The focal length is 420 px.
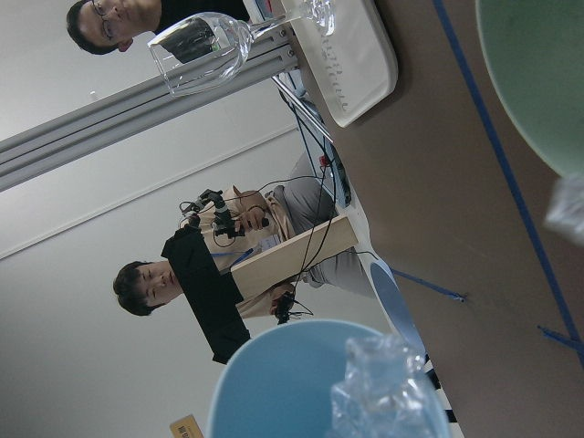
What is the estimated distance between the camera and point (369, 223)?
0.696 meters

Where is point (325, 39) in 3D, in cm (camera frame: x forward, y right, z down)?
(51.8, 4.0, -22.2)

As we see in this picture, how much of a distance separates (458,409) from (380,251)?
0.952 ft

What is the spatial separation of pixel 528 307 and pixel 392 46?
25.2cm

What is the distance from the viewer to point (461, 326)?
522 millimetres

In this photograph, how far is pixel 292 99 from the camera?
41.30 inches

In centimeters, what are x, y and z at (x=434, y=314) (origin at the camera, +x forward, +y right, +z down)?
(59.9, 20.1, 13.1)

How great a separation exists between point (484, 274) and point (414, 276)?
205mm

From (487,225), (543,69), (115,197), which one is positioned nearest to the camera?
(543,69)

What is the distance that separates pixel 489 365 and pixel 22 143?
683mm

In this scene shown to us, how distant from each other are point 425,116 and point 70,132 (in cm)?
50.2

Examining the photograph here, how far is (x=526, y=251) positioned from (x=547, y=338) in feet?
0.282

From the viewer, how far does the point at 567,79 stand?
180 millimetres

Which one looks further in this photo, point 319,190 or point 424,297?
point 319,190

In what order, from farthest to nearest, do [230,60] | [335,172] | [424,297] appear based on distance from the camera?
[335,172]
[424,297]
[230,60]

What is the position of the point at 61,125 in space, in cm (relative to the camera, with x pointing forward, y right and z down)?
(61.1, -33.3, -13.8)

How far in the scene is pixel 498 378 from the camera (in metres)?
0.486

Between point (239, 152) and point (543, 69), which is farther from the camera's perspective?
point (239, 152)

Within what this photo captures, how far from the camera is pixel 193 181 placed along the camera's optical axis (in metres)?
2.518

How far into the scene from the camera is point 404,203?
1.690 ft

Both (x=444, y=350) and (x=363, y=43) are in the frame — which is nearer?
(x=363, y=43)

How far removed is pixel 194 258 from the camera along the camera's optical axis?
1254mm

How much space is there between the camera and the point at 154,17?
4.959 feet
